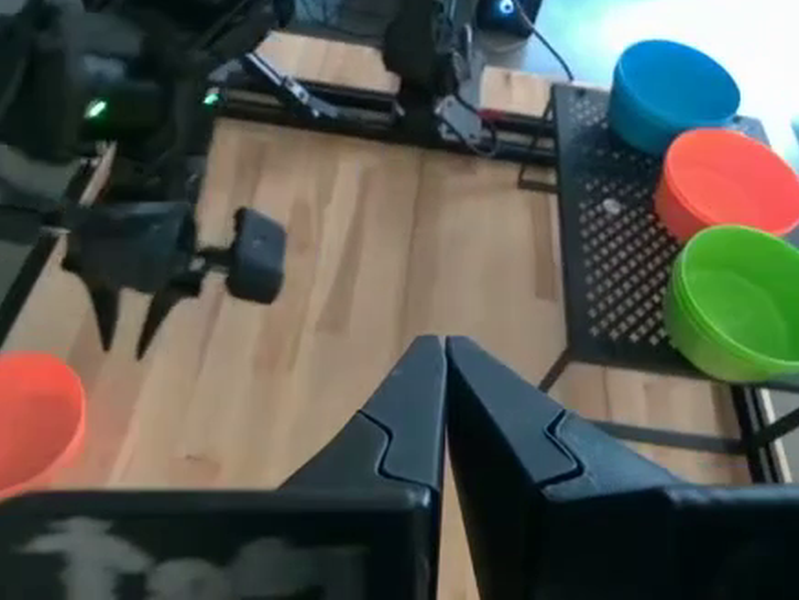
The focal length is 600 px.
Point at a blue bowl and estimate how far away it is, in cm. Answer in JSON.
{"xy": [673, 92], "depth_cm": 59.7}
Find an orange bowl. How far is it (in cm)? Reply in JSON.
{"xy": [2, 432], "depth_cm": 50.6}
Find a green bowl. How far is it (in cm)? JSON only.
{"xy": [755, 309], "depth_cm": 47.4}
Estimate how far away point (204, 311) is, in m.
0.604
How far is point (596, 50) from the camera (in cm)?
243.8
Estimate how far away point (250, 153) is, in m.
0.733
